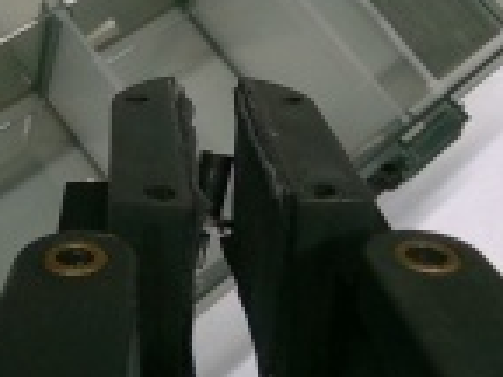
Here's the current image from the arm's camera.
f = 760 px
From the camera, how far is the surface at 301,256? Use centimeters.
8.0 centimeters

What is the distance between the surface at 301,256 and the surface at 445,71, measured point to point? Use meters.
0.153 meters

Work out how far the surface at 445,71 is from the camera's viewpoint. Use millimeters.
220 millimeters

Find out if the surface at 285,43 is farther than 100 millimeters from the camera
yes

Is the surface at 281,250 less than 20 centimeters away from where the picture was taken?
yes

